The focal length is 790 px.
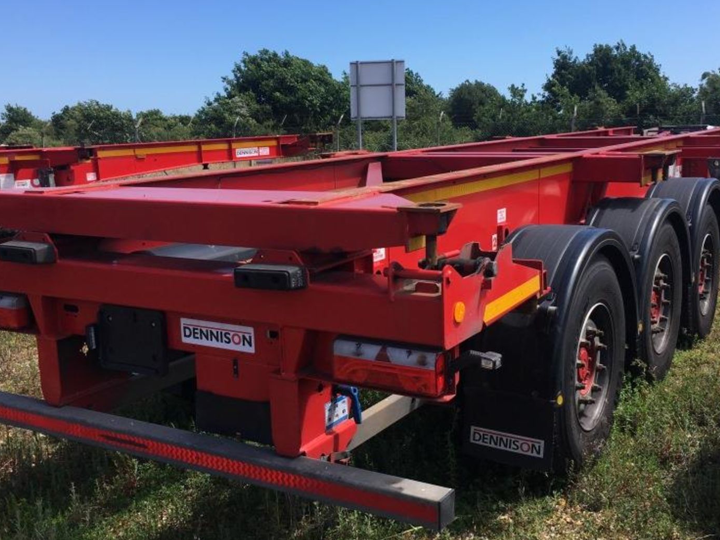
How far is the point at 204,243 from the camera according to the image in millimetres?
2869

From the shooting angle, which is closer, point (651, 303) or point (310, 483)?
point (310, 483)

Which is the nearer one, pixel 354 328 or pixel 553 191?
pixel 354 328

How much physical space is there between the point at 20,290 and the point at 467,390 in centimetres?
195

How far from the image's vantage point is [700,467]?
12.5 feet

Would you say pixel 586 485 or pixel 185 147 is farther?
pixel 185 147

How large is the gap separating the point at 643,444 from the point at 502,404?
1.10 meters

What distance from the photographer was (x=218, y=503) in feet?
12.2

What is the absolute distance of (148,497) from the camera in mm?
3865

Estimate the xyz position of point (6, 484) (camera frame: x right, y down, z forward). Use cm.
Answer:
(-177, 107, 401)

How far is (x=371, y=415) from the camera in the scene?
3240 millimetres

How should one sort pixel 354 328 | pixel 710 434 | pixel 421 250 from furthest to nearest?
pixel 710 434, pixel 421 250, pixel 354 328

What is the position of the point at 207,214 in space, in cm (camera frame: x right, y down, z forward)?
(-53, -20, 278)

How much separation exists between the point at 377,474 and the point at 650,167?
308 centimetres

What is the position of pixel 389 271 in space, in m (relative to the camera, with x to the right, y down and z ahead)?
(0.09, 0.00, 2.49)

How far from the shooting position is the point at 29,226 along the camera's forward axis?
322 centimetres

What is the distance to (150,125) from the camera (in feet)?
113

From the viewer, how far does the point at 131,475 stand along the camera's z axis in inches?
159

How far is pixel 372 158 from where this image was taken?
5569 millimetres

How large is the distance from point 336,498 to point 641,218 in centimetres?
287

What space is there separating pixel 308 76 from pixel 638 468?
3625cm

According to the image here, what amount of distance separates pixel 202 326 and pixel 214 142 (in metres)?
9.01

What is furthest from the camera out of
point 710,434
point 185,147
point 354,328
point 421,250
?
point 185,147
